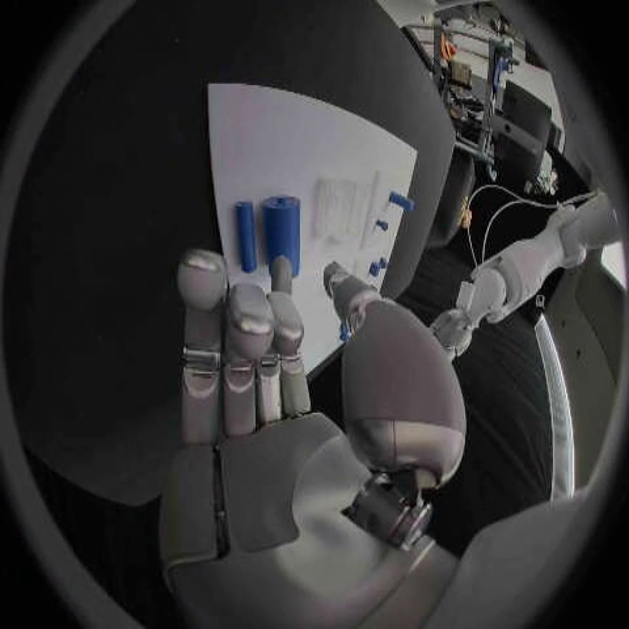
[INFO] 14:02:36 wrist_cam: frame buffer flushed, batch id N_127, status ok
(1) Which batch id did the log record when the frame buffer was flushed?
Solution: Batch id N_127
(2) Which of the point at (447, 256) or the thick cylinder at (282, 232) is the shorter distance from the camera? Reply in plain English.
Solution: Of the point at (447, 256) and the thick cylinder at (282, 232), nearest the camera position is the thick cylinder at (282, 232).
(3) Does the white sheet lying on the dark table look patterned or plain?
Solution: The white sheet looks plain, with no printed pattern on it.
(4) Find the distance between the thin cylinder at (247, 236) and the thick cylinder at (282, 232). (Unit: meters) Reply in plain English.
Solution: The actual distance between the thin cylinder at (247, 236) and the thick cylinder at (282, 232) is close to 0.030 m.
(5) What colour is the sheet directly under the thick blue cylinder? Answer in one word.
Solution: White
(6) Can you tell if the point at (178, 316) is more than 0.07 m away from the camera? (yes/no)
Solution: Yes.
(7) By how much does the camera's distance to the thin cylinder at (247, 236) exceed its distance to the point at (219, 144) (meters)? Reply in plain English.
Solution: With the point at (219, 144) set to zero depth, the thin cylinder at (247, 236) sits at 0.042 m.
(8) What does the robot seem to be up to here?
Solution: Reaching for parts on a table
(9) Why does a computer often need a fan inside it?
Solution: A fan moves air over the hot components so they don't overheat.
